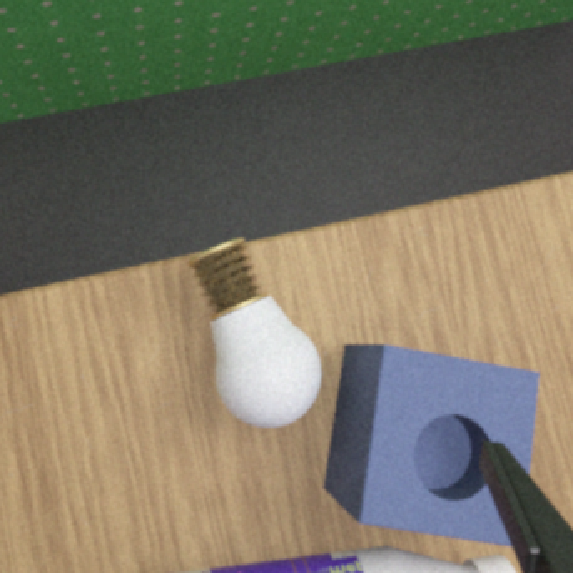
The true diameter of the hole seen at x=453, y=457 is 2.9cm.
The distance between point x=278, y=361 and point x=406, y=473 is 5.9cm.
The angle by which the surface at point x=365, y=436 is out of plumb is 2°.
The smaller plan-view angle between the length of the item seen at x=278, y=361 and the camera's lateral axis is 66°.
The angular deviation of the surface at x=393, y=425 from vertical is 90°.
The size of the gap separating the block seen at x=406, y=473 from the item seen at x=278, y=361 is 1.3cm.
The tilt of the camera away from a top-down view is 10°.
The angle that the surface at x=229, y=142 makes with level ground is 0°.
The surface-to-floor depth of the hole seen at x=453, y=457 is 2.0cm.
